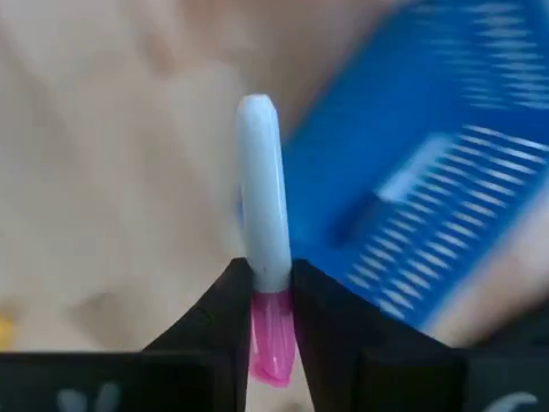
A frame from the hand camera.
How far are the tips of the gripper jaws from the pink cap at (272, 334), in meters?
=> 0.018 m
